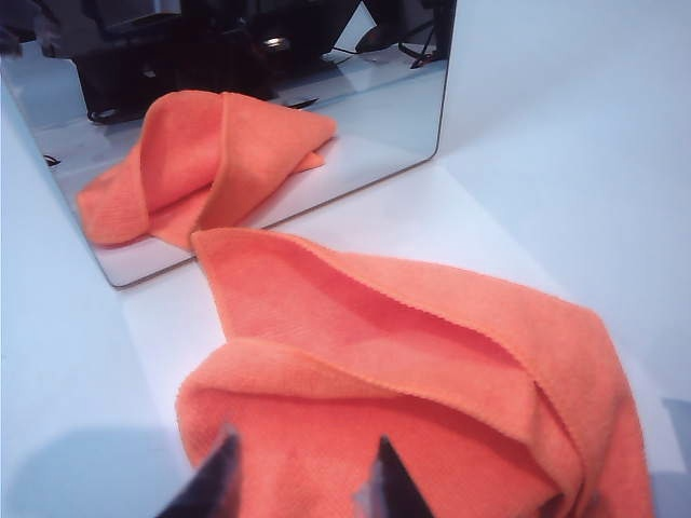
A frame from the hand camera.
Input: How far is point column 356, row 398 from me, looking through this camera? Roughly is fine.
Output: approx. 191 millimetres
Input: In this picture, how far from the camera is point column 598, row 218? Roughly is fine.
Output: approx. 305 millimetres
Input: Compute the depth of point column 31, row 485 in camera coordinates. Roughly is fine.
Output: approx. 185 millimetres
